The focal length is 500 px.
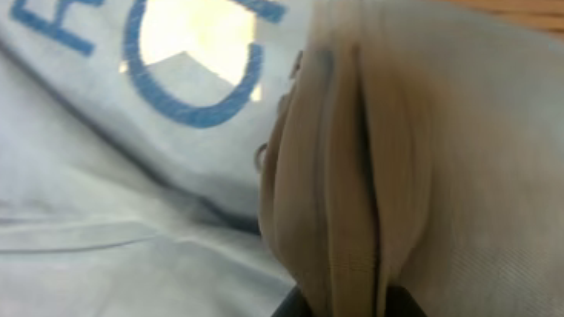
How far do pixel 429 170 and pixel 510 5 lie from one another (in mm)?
74

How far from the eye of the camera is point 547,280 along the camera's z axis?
5.25 inches

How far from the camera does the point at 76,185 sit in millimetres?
199

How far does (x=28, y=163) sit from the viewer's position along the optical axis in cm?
20.3

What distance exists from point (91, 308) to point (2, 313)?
0.039 m

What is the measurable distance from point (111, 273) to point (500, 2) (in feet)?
0.587

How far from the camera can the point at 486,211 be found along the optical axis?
0.139 metres

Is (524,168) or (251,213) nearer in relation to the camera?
(524,168)

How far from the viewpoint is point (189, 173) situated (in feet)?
0.654

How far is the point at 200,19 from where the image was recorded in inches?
7.37

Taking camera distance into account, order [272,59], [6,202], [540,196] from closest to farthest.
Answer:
[540,196]
[272,59]
[6,202]

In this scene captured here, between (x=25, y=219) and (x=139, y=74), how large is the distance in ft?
0.235

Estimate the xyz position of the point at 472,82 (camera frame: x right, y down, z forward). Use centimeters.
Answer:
(5.7, -2.3, 14.2)

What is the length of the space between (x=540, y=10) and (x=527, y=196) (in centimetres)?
7.4

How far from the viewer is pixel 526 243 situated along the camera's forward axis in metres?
0.135

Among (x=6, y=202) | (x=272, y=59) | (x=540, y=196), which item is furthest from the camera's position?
(x=6, y=202)

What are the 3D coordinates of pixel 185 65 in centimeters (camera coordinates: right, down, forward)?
(-3.6, -3.5, 19.2)

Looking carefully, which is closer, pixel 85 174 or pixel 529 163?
pixel 529 163

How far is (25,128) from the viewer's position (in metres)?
0.202

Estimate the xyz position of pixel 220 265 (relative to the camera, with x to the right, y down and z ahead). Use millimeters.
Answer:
(-22, 40, 195)

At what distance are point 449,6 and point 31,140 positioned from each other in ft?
0.533

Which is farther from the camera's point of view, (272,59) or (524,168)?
(272,59)

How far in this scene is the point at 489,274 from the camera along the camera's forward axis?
13.8 centimetres
